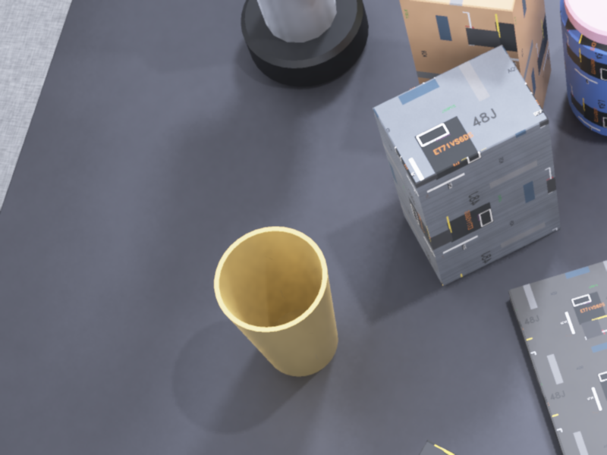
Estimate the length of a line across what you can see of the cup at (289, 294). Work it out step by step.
True span ≈ 6.9 cm
Edges: (246, 335), (325, 262)
Span in pixels = √((325 - 246)² + (335 - 262)²) = 108 px
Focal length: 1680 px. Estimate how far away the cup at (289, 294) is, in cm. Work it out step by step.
Depth = focal length × true span / span in pixels = 1680 × 6.9 / 108 = 107.3 cm
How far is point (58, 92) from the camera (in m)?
1.304
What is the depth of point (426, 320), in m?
1.163
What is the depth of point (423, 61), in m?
1.117
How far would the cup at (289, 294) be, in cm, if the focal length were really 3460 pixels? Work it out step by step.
Depth = focal length × true span / span in pixels = 3460 × 6.9 / 108 = 221.1 cm
